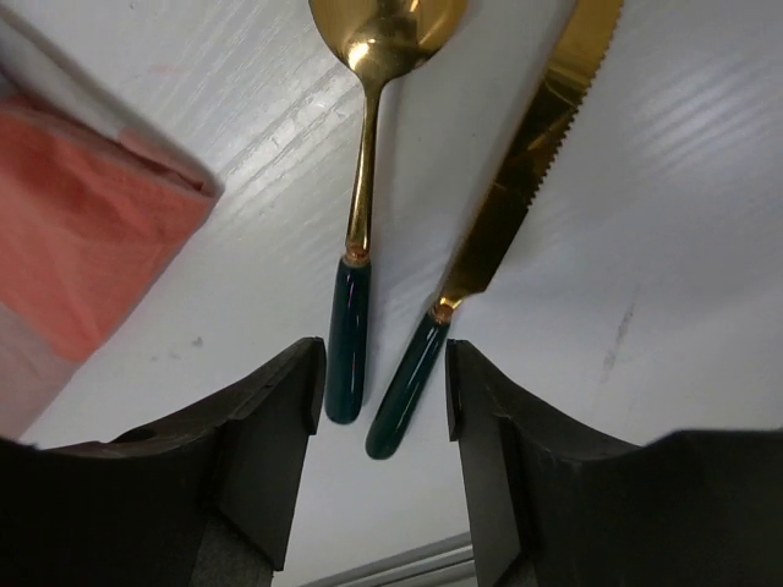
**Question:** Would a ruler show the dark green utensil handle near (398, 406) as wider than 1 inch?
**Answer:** Nope.

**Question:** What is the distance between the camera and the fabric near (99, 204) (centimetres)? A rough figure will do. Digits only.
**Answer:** 15

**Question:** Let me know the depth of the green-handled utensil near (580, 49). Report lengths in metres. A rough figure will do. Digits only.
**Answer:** 0.12

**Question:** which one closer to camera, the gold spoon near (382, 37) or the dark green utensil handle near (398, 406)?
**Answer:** gold spoon

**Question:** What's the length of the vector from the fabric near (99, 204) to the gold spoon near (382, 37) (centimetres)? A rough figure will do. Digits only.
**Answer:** 10

